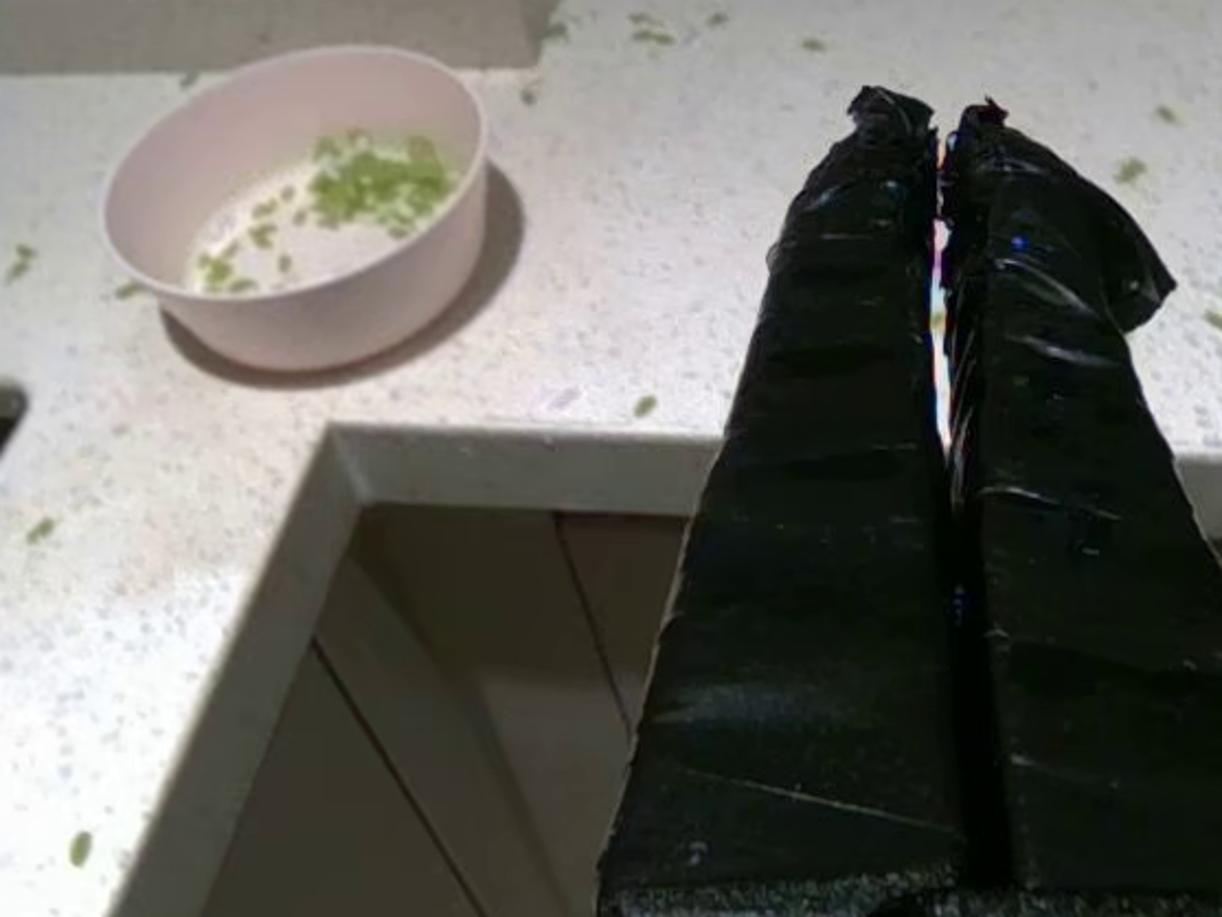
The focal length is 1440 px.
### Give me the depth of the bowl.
19.0 in.

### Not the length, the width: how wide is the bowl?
4.7 in.

